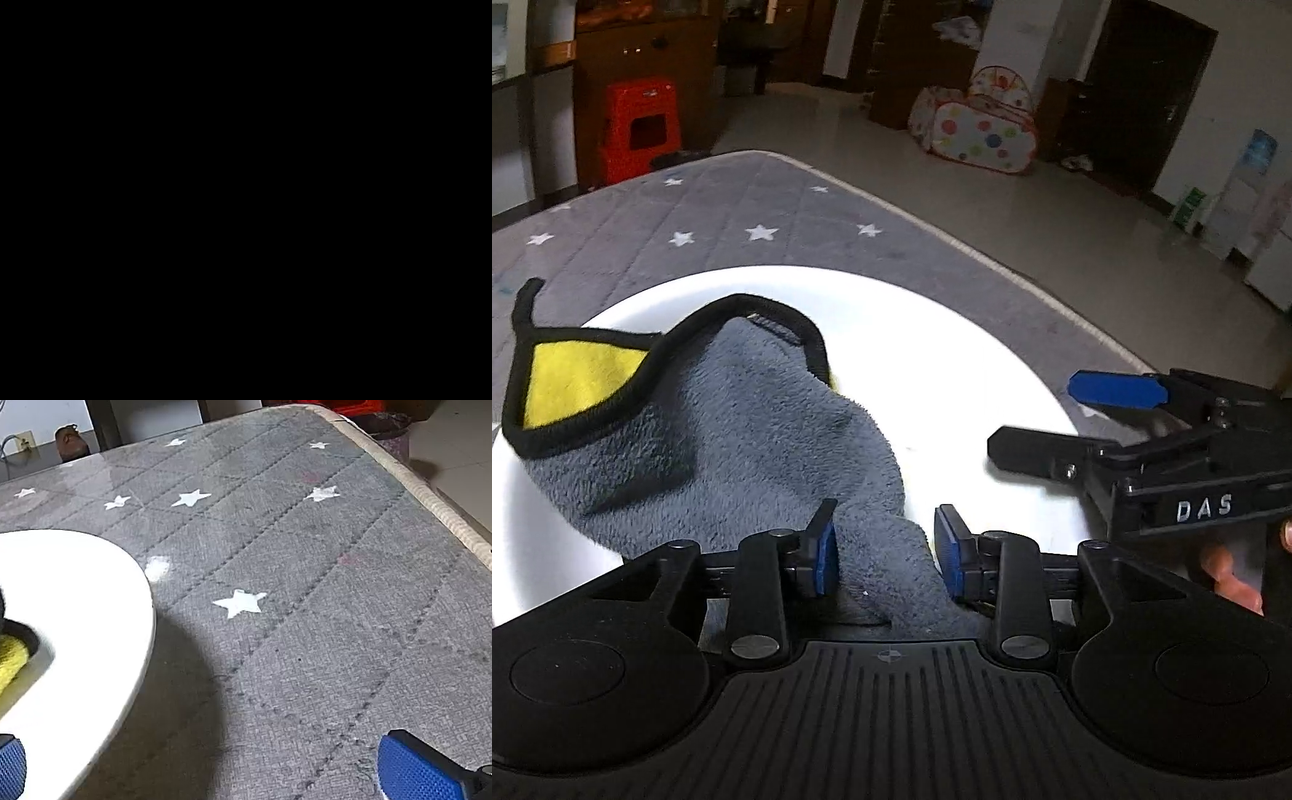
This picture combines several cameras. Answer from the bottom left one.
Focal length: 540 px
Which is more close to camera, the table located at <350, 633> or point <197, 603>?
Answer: The table located at <350, 633>.
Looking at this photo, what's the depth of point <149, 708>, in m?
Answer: 0.199 metres.
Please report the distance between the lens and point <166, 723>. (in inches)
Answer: 7.5 inches.
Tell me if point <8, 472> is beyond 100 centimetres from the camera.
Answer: Yes.
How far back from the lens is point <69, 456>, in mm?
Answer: 1852 millimetres.
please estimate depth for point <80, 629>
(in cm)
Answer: 19.9 centimetres.
